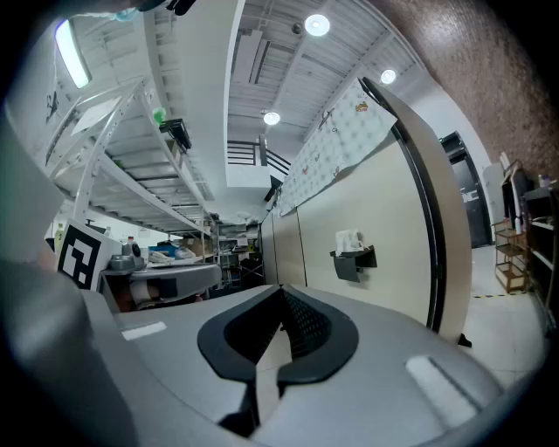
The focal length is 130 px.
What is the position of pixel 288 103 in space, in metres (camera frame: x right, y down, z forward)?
(0.356, -4.344, 3.948)

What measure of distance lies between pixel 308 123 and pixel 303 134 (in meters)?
0.638

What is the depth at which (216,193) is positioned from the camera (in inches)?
128.38

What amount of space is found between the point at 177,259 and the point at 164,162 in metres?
0.992

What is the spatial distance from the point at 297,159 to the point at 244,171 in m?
2.355

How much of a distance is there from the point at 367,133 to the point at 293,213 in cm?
89.9

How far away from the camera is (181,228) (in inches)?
67.66

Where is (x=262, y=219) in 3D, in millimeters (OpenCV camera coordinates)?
(-352, -4, 2749)

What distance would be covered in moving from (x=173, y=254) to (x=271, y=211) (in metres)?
1.450

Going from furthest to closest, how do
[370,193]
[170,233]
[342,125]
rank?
[170,233] → [342,125] → [370,193]

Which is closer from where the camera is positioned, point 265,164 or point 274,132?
point 265,164

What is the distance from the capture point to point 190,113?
108.8 centimetres

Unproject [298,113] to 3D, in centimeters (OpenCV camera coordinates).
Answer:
(78.0, -431.8, 447.7)

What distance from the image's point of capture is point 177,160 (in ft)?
3.517

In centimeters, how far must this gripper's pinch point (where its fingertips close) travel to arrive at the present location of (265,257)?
256.7

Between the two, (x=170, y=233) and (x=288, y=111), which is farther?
(x=288, y=111)

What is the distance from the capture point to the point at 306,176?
3.084 ft

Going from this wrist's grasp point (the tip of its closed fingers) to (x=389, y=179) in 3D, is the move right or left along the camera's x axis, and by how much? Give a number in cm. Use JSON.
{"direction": "right", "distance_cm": 41.6}

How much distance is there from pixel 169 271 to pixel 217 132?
6.401 ft

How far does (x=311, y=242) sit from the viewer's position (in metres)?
0.954

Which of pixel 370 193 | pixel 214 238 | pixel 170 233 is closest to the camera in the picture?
pixel 370 193

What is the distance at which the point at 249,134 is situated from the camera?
415.9 cm

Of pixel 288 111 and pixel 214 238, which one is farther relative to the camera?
pixel 288 111

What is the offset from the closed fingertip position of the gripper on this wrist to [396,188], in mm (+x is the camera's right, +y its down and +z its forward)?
(425, -165, 261)

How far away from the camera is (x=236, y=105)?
3.429 metres

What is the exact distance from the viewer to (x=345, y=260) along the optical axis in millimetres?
507

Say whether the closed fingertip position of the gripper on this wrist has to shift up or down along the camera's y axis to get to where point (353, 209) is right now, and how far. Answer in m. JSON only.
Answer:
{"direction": "up", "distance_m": 0.104}
